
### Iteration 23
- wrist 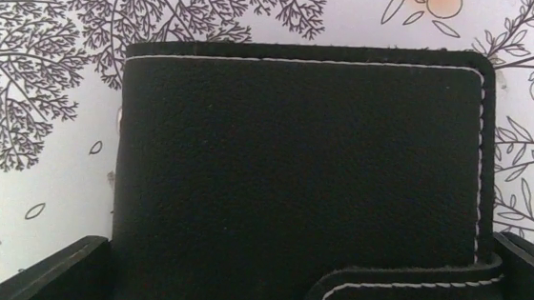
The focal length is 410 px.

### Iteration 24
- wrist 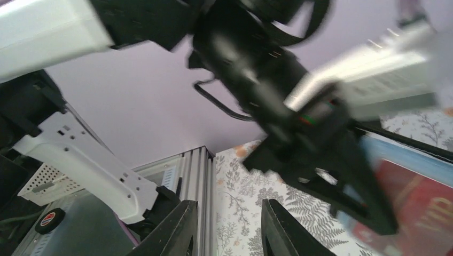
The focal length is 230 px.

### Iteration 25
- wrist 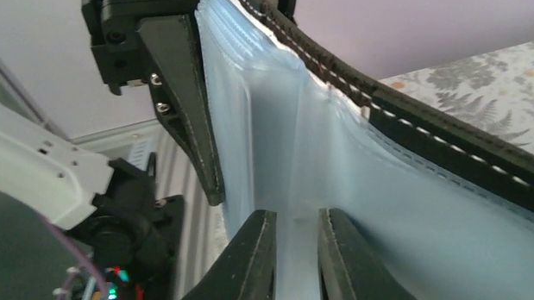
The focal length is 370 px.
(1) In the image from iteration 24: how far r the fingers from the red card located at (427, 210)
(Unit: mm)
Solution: 118
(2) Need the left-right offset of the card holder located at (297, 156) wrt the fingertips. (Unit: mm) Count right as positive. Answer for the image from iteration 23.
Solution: -1
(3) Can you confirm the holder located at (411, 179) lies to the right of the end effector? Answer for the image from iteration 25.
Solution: Yes
